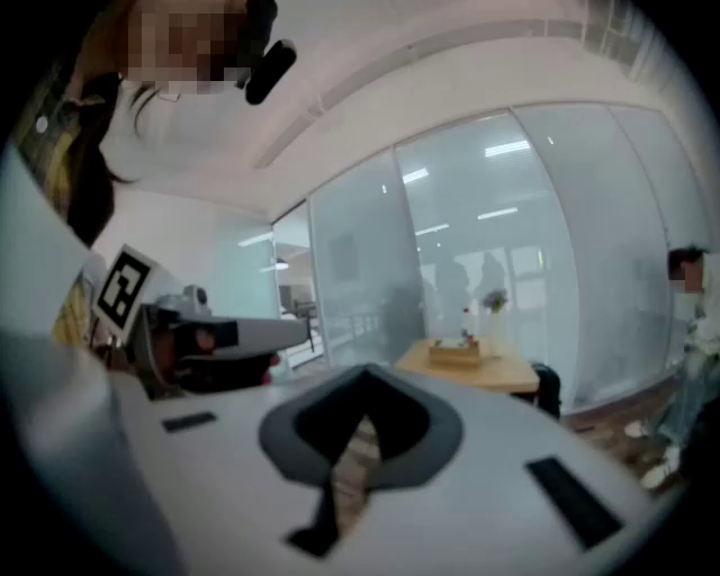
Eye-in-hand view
Looking through the camera, the spot at pixel <213, 279> is about 165 cm away.
Checking the holder at <455, 352> against the spot at pixel <393, 290>, the one with less depth is the holder at <455, 352>.
The extra depth of the spot at pixel <222, 251> over the spot at pixel <401, 351> is 50 cm.
Comparing how far the spot at pixel <361, 240> and the spot at pixel <511, 277> are from the camera, the farther is the spot at pixel <361, 240>.
Judging by eye, the spot at pixel <226, 245> is 181 cm from the camera.
From the spot at pixel <393, 290> to the holder at <455, 352> it is 69 cm.
